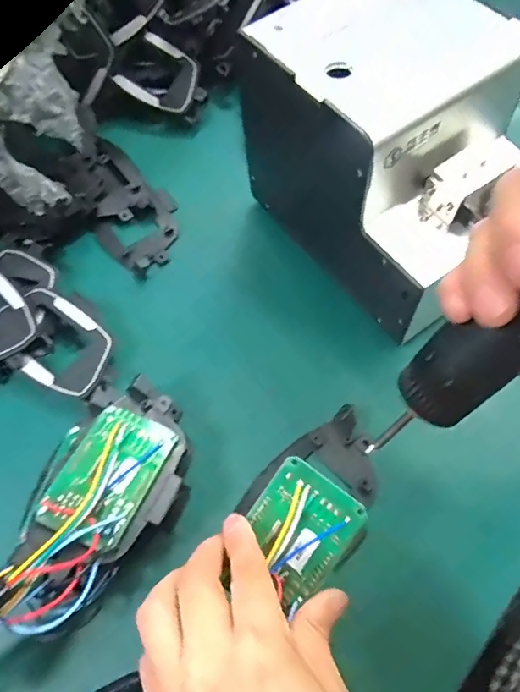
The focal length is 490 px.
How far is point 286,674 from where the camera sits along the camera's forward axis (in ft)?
0.587

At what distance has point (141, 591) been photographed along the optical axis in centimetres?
29.0

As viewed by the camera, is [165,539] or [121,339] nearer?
[165,539]

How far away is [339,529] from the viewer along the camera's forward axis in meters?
0.246

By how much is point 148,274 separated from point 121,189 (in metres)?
0.095

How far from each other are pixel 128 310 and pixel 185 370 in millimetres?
72

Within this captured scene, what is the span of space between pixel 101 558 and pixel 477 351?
21.3 cm

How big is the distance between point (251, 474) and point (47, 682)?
0.161 metres

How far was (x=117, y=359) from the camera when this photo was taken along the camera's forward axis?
350 mm

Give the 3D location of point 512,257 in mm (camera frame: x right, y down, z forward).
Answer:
(81, -28, 156)

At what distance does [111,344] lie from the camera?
13.99 inches

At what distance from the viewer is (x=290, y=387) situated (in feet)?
1.126

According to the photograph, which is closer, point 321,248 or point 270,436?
point 270,436

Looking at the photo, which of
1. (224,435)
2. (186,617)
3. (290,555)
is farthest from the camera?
(224,435)

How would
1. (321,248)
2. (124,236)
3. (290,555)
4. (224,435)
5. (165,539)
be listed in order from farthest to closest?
1. (124,236)
2. (321,248)
3. (224,435)
4. (165,539)
5. (290,555)

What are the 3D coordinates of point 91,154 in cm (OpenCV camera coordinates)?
(-14.9, -17.0, 43.2)

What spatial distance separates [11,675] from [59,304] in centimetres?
23.5

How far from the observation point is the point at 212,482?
12.56 inches

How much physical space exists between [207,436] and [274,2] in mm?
407

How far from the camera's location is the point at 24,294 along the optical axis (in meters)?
0.364

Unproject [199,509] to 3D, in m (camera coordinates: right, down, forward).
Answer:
(-0.039, 0.105, 0.312)

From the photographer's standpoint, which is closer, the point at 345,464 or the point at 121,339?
the point at 345,464

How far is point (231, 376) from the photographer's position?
1.143ft
